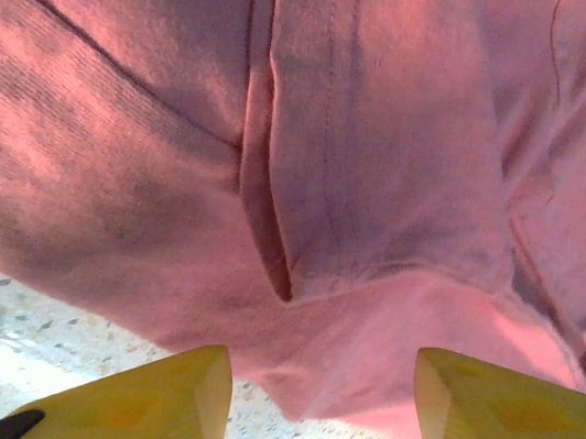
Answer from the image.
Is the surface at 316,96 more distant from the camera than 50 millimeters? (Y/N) Y
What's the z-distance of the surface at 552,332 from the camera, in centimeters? 22.3 centimeters
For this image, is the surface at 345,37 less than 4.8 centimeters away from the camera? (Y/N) N
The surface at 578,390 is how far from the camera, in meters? 0.293 meters
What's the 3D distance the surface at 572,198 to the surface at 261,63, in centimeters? 18.3 centimeters
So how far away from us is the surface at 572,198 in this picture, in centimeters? 20.5 centimeters
